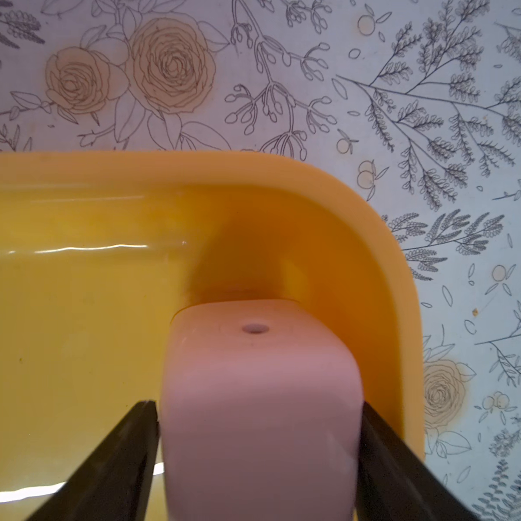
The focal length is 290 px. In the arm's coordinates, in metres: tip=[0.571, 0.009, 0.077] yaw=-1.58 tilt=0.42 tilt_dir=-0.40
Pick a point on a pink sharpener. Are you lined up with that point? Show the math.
Pink sharpener: pixel (260, 361)
Going straight down, the gripper lands at: (249, 422)
Offset right in the image ≈ -0.001 m
Offset up in the image ≈ 0.027 m
Image right, in the arm's axes = (cos(yaw), sin(yaw)) = (cos(-1.58), sin(-1.58)) = (-0.009, -1.000)
Image up, in the arm's axes = (-sin(yaw), cos(yaw)) = (1.000, -0.009)
Move = offset right · image right + offset up · image up = -0.001 · (-0.009, -1.000) + 0.027 · (1.000, -0.009) = (0.027, 0.001) m
Goal = tip + move = (0.571, 0.009) + (0.027, 0.001) = (0.598, 0.010) m
Length of the move = √(0.027² + 0.001²) = 0.027 m
Lined up (within 0.02 m)? 0.027 ≥ 0.02, so no
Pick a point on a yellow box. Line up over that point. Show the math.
Yellow box: pixel (106, 166)
Going straight down, the gripper lands at: (249, 422)
Offset right in the image ≈ -0.038 m
Offset up in the image ≈ 0.072 m
Image right, in the arm's axes = (cos(yaw), sin(yaw)) = (cos(-1.58), sin(-1.58)) = (-0.009, -1.000)
Image up, in the arm's axes = (-sin(yaw), cos(yaw)) = (1.000, -0.009)
Move = offset right · image right + offset up · image up = -0.038 · (-0.009, -1.000) + 0.072 · (1.000, -0.009) = (0.072, 0.037) m
Goal = tip + move = (0.571, 0.009) + (0.072, 0.037) = (0.643, 0.046) m
Length of the move = √(0.072² + 0.037²) = 0.081 m
Lined up to begin with (within 0.02 m)? 0.081 ≥ 0.02, so no
